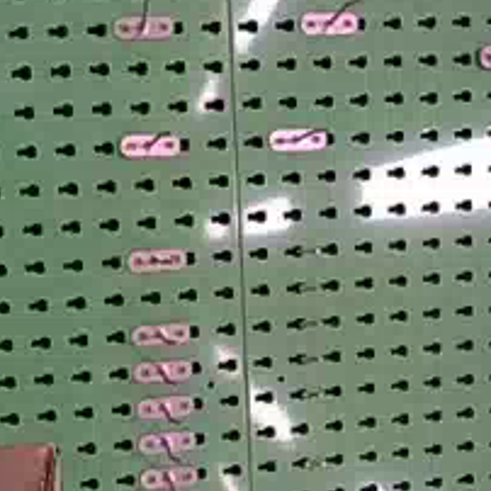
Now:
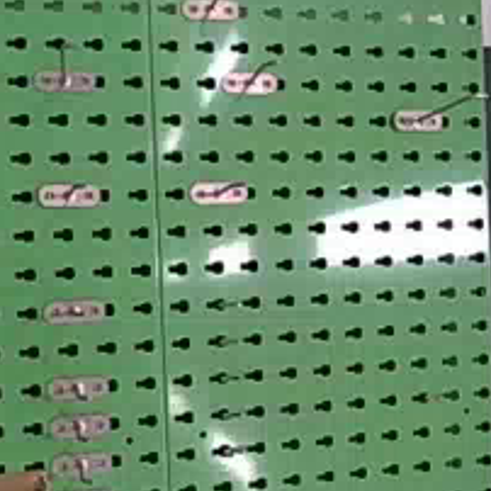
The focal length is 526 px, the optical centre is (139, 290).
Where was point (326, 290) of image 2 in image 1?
[405, 236]
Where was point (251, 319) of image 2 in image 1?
[329, 266]
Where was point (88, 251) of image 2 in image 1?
[169, 200]
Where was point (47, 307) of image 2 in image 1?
[130, 256]
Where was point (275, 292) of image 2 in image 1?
[353, 239]
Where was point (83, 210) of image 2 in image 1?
[164, 160]
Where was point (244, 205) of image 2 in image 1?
[322, 151]
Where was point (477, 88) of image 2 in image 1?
out of view
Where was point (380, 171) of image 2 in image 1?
[463, 112]
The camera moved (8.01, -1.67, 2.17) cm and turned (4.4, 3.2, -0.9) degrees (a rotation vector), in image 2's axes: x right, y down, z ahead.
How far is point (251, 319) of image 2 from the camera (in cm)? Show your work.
Same point in image 1: (329, 266)
Lens distortion: small
With the camera's turn undone = (329, 266) rotated by (-4.4, -3.2, 0.9) degrees = (296, 309)
Shift in x = 296 - 251 = 45 px
Pixels from centre = 296 - 139 = 157 px
Depth = (focal length × move right - pixels from centre × move ahead) / shift = (526 × 8.01 - 157 × 2.17) / 45 = (4213.26 - 340.69) / 45 = 3872.57 / 45 = 86.1 cm
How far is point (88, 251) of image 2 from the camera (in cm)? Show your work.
Same point in image 1: (169, 200)
Lens distortion: small
With the camera's turn undone = (169, 200) rotated by (-4.4, -3.2, 0.9) degrees = (141, 241)
Shift in x = 141 - 88 = 53 px
Pixels from centre = 141 - 139 = 2 px
Depth = (focal length × move right - pixels from centre × move ahead) / shift = (526 × 8.01 - 2 × 2.17) / 53 = (4213.26 - 4.34) / 53 = 4208.92 / 53 = 79.4 cm
